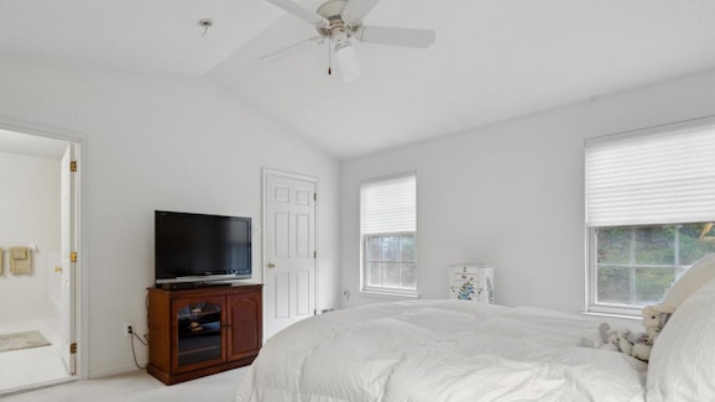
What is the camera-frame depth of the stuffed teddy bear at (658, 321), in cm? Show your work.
Opposite edges: (674, 306), (650, 342)
Actual size parallel to the image plane ≈ 15.3 cm
Size in the image = sqrt((674 - 650)^2 + (342 - 306)^2) = 43 px
Focal length ≈ 390 px
Distance from the camera = focal length * actual size / size in the image = 390 * 15.3 / 43 = 138.8 cm
